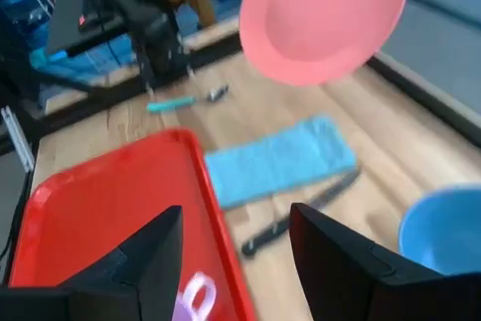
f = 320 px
Suppose you stand behind the camera facing the same way. Which shoulder, right or left, is the blue round bowl at pixel [458, 227] farther from? Format: JSON
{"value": "left"}
Should a rope on the tray at pixel [93, 204] be pulled leftwards to centre it in the frame? Format: JSON
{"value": "no"}
